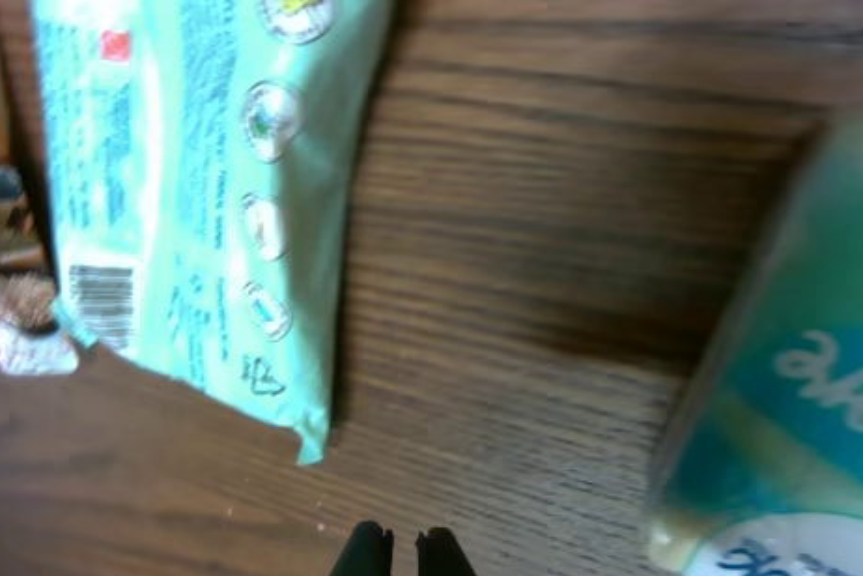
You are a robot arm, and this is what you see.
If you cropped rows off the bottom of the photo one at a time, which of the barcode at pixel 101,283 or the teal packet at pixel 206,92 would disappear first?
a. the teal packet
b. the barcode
b
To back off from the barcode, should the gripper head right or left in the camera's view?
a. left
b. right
b
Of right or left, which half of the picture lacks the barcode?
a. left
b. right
b
